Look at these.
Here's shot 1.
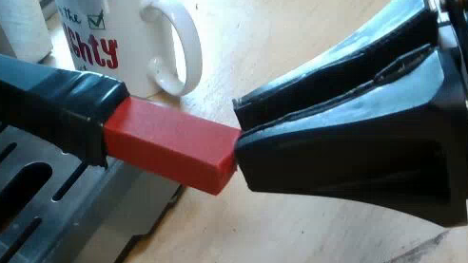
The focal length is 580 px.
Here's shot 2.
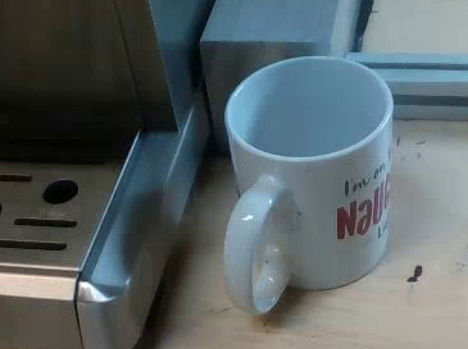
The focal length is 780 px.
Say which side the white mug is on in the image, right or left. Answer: right
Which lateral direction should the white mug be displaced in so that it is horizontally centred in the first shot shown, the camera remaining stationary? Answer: right
